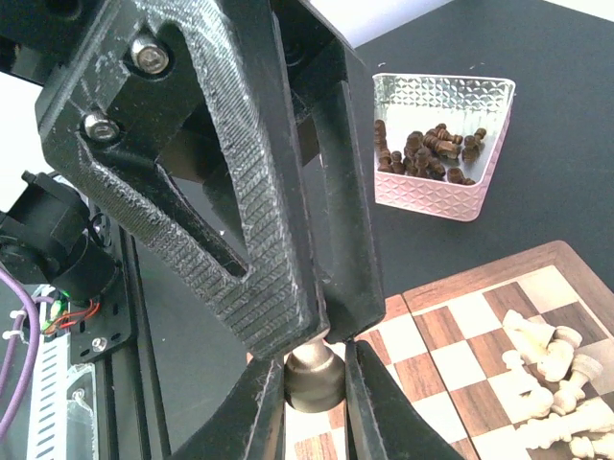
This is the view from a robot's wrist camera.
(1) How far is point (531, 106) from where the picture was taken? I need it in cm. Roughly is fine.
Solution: 45 centimetres.
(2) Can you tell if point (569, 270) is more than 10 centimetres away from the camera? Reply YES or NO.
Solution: YES.
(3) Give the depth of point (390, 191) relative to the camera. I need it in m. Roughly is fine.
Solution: 0.39 metres.
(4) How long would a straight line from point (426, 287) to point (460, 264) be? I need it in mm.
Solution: 55 millimetres.
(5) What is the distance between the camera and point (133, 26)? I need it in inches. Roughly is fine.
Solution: 3 inches.
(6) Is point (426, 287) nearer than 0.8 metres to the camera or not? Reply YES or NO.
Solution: YES.
